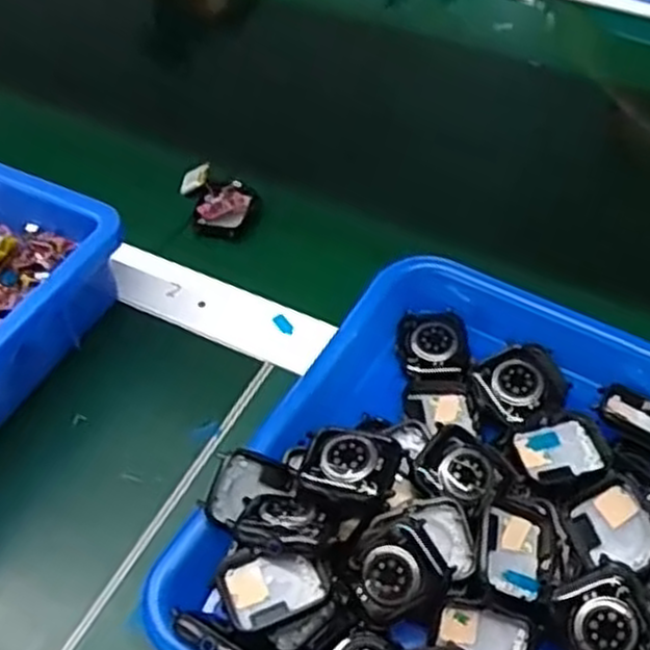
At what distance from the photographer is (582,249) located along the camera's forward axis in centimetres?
102.2

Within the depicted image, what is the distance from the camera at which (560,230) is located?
1.013m

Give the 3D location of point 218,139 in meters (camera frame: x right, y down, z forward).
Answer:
(-0.176, -0.307, 1.397)

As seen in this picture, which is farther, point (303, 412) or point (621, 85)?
point (621, 85)

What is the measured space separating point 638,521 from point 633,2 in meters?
0.494

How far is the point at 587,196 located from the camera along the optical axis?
996 mm

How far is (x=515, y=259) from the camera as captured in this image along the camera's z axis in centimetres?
103.8

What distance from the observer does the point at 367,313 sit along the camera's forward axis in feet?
1.401

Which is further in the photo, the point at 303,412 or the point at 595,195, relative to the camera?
the point at 595,195

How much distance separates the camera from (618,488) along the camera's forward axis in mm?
358

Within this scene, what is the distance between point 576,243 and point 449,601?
764 millimetres

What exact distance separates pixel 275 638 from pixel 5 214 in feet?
1.079

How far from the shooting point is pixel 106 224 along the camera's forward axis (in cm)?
45.4

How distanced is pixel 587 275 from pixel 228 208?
2.013 ft

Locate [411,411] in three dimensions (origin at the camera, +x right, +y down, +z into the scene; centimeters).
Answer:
(4.3, 4.4, 41.2)

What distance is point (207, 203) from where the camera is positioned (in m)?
0.544

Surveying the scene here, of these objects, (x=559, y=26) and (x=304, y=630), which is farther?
(x=559, y=26)

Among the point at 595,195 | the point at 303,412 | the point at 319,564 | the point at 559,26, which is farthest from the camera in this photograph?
the point at 595,195

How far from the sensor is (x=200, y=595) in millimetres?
352

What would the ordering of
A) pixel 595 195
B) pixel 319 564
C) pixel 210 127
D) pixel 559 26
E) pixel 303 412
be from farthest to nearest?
pixel 210 127 → pixel 595 195 → pixel 559 26 → pixel 303 412 → pixel 319 564

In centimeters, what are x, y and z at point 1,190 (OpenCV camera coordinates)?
(-20.7, -8.5, 53.6)

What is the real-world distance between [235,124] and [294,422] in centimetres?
109.8
